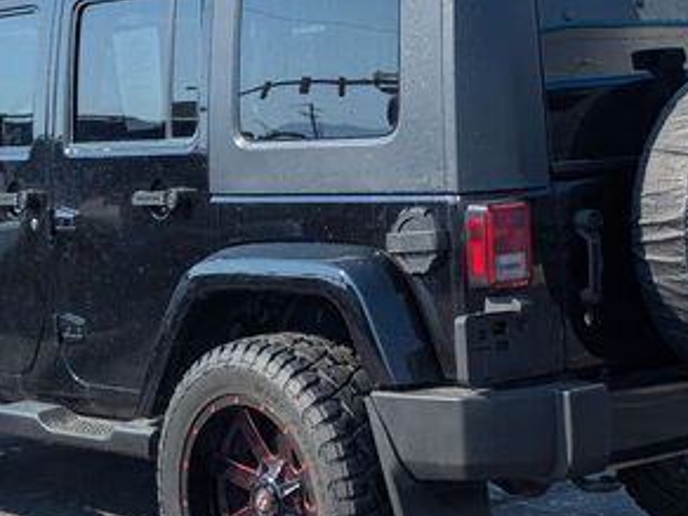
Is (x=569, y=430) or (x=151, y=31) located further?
(x=151, y=31)

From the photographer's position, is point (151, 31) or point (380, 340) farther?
point (151, 31)

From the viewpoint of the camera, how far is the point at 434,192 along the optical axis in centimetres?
442

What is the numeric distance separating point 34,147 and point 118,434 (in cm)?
105

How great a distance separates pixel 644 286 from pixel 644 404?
13.3 inches

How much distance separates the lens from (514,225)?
4.35 m

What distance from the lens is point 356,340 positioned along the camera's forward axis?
4495mm

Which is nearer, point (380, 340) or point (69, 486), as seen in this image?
point (380, 340)

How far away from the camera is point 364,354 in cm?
450

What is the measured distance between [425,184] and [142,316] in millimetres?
1205

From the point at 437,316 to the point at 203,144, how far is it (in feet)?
3.40

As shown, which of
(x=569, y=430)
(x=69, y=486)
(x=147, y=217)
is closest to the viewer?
(x=569, y=430)

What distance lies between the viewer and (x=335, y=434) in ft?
14.6

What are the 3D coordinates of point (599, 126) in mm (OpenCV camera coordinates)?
(673, -348, 4611)

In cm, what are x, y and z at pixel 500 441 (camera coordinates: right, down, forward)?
(38, 45, 427)

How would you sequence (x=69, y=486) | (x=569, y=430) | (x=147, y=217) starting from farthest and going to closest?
(x=69, y=486), (x=147, y=217), (x=569, y=430)

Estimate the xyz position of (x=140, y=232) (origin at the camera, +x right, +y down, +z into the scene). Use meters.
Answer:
(-0.61, -0.08, 5.25)

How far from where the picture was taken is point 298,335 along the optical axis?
187 inches

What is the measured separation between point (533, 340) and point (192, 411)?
100cm

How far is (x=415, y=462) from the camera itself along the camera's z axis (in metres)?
4.35

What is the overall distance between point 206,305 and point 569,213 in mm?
1137

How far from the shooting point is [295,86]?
485cm

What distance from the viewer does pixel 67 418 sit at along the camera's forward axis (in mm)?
5509
